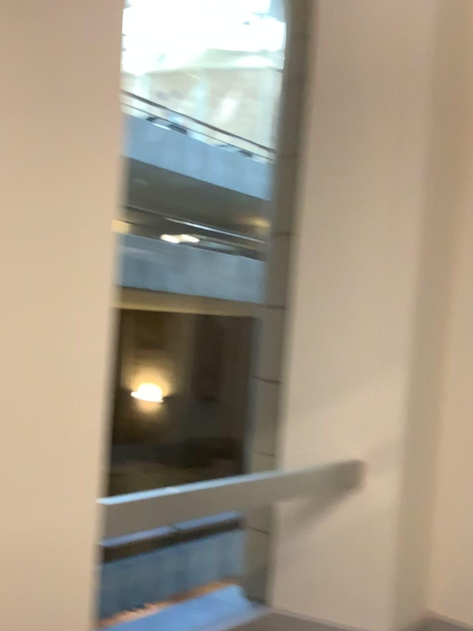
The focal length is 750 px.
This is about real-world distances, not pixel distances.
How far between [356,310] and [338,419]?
558 millimetres

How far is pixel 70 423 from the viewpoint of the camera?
2.08 m

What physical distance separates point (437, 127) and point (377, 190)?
0.43 meters

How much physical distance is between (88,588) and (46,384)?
626mm

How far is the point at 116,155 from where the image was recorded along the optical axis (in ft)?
7.13

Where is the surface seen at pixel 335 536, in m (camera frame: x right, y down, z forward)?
(0.50, 1.12, 3.79)

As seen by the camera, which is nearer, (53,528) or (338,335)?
(53,528)

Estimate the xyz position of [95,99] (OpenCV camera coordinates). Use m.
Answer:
(-0.39, -0.60, 2.12)

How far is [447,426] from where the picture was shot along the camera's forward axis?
401cm

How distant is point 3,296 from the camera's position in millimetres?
1908

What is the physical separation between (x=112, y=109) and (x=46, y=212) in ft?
1.24

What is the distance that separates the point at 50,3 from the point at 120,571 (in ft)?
9.51

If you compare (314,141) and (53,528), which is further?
(314,141)

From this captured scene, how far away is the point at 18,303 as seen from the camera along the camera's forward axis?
1.94 metres

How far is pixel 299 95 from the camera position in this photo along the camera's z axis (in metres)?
3.97

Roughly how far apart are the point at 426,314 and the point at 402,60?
1.26m

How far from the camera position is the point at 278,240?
403 centimetres

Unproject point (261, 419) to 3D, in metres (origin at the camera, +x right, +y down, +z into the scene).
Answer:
(0.13, 0.56, 4.04)

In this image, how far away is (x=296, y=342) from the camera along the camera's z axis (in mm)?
3916

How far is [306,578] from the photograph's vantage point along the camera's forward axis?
3825mm
